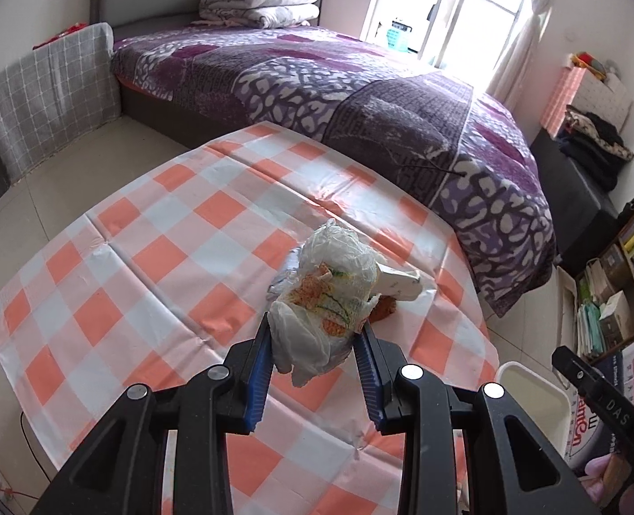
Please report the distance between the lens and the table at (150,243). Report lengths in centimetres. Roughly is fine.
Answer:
31 cm.
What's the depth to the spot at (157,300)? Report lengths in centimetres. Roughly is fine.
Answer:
27 cm.
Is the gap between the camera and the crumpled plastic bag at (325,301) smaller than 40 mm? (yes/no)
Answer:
No.
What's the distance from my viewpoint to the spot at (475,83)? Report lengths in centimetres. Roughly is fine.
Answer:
174 cm.
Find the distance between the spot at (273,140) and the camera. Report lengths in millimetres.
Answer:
503 mm.
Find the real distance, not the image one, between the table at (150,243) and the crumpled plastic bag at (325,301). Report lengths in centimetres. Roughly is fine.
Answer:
31 cm.
